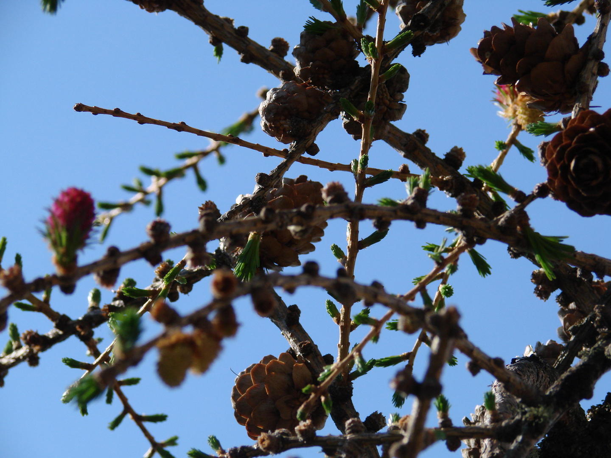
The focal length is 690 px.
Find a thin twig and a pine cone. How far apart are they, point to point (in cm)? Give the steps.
Thin twig: pixel (175, 127), depth ~ 20.1 cm
Pine cone: pixel (534, 62), depth ~ 19.9 cm
Offset in the image plane ~ 10.7 cm
Depth offset = 20.1 - 19.9 = 0.2 cm
Total distance = sqrt(offset in the image plane**2 + depth offset**2) = sqrt(10.7**2 + 0.2**2) = 10.7 cm
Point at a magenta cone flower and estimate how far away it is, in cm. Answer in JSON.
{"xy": [69, 227], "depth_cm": 13.3}
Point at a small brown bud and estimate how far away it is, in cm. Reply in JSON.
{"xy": [108, 273], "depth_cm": 13.9}
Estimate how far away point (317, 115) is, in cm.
21.7
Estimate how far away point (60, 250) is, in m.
0.13
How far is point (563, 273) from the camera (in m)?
0.22
